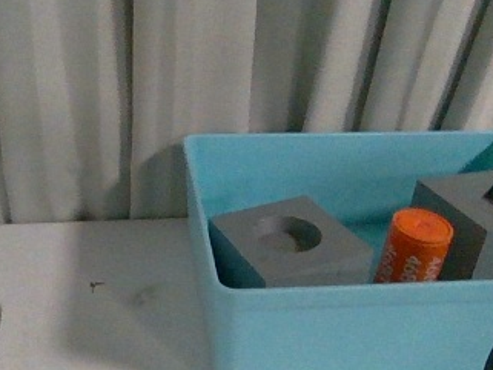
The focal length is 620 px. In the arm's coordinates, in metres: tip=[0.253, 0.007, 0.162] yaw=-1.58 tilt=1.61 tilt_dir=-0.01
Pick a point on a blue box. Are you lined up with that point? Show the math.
Blue box: pixel (321, 340)
Where the gripper would land if lowered straight down: below the image
Offset right in the image: about 0.101 m
Offset up in the image: about 0.238 m
Image right, in the arm's axes = (cos(yaw), sin(yaw)) = (cos(-1.58), sin(-1.58)) = (-0.009, -1.000)
Image up, in the arm's axes = (-sin(yaw), cos(yaw)) = (1.000, -0.009)
Move = offset right * image right + offset up * image up = 0.101 * (-0.009, -1.000) + 0.238 * (1.000, -0.009) = (0.237, -0.103) m
Goal = tip + move = (0.253, 0.007) + (0.237, -0.103) = (0.490, -0.096) m
Distance to move = sqrt(0.237^2 + (-0.103)^2) = 0.258 m
Lined up (within 0.02 m)? 0.258 >= 0.02, so no
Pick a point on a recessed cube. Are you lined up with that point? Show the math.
Recessed cube: pixel (286, 243)
Where the gripper would land if lowered straight down: below the image
Offset right in the image: about 0.092 m
Offset up in the image: about 0.331 m
Image right, in the arm's axes = (cos(yaw), sin(yaw)) = (cos(-1.58), sin(-1.58)) = (-0.009, -1.000)
Image up, in the arm's axes = (-sin(yaw), cos(yaw)) = (1.000, -0.009)
Move = offset right * image right + offset up * image up = 0.092 * (-0.009, -1.000) + 0.331 * (1.000, -0.009) = (0.330, -0.095) m
Goal = tip + move = (0.253, 0.007) + (0.330, -0.095) = (0.583, -0.088) m
Distance to move = sqrt(0.330^2 + (-0.095)^2) = 0.343 m
Lined up (within 0.02 m)? 0.343 >= 0.02, so no
